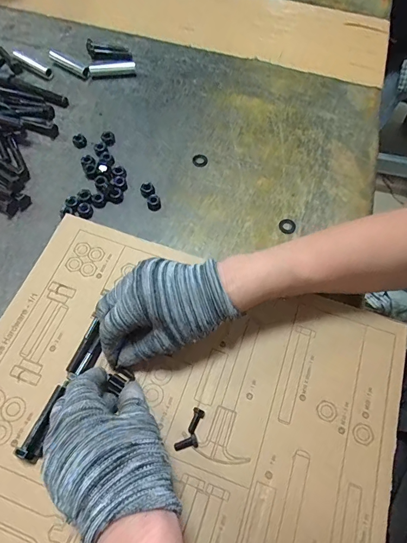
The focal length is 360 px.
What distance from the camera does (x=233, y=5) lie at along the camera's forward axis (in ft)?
2.06

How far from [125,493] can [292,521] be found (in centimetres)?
14.8

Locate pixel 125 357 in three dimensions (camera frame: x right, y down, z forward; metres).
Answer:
(-0.068, 0.075, 0.317)

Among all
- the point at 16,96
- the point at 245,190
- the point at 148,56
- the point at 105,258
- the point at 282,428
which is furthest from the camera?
the point at 148,56

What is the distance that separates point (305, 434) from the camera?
1.019 ft

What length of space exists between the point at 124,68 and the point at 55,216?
255 millimetres

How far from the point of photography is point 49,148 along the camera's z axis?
18.67 inches

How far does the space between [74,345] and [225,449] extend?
0.17 metres

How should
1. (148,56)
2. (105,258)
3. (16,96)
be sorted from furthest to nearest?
1. (148,56)
2. (16,96)
3. (105,258)

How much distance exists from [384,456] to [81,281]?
0.32 meters

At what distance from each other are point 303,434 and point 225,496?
8.2cm

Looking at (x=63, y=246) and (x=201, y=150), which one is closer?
(x=63, y=246)

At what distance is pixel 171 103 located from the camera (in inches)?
20.05

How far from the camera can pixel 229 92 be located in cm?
52.5

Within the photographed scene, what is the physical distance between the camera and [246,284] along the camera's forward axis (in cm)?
30.2

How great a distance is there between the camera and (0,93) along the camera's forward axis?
48.9 centimetres

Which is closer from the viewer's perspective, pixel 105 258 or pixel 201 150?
pixel 105 258

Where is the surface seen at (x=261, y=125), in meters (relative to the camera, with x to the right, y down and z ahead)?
(0.079, -0.200, 0.494)

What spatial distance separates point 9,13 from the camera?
0.59 metres

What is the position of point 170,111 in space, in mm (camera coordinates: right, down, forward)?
(-46, -222, 502)

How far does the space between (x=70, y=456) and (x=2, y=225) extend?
11.43 inches

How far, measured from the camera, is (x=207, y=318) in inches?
11.65

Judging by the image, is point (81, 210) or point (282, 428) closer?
point (282, 428)
